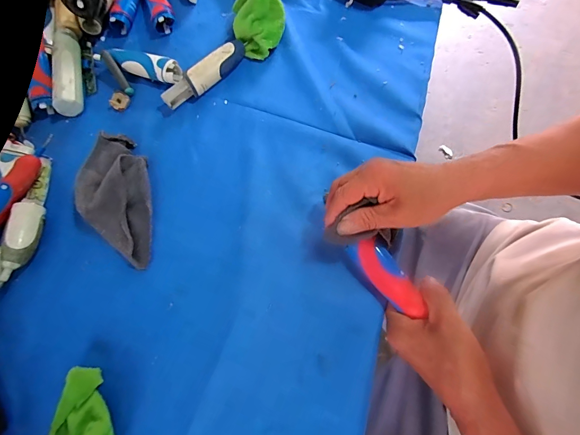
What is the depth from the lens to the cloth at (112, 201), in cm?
37.7
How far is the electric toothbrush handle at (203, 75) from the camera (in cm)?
42.7
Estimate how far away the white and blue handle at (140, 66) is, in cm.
44.1
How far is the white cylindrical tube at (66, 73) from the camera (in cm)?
44.5
